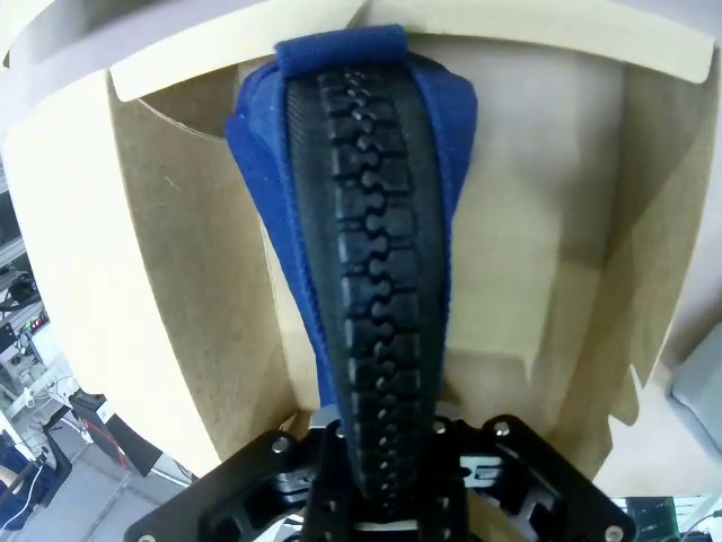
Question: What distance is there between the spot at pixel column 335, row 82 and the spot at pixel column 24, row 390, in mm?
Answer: 2112 mm

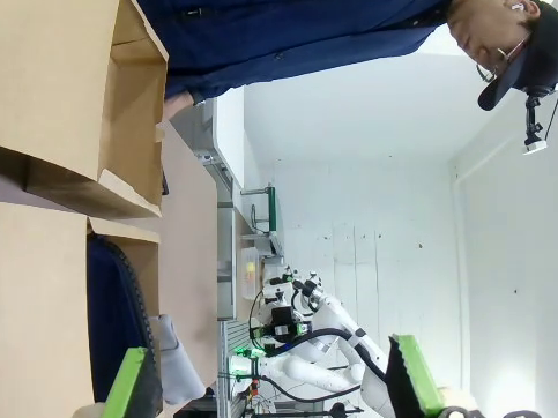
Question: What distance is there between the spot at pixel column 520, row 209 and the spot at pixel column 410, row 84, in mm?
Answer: 1208 mm

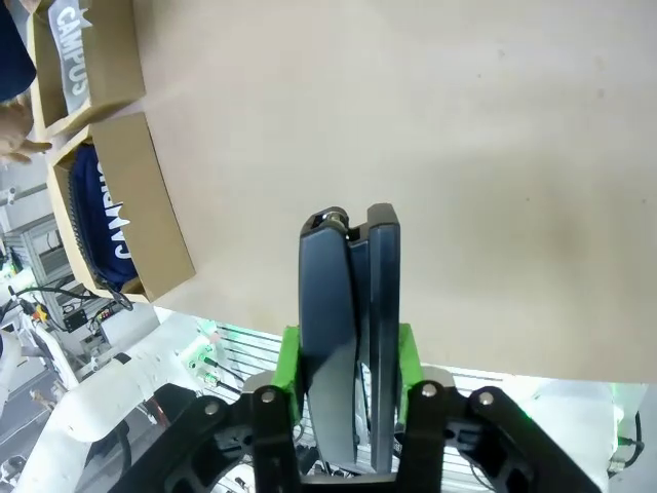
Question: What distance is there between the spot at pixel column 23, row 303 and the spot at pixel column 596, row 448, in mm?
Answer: 2878 mm

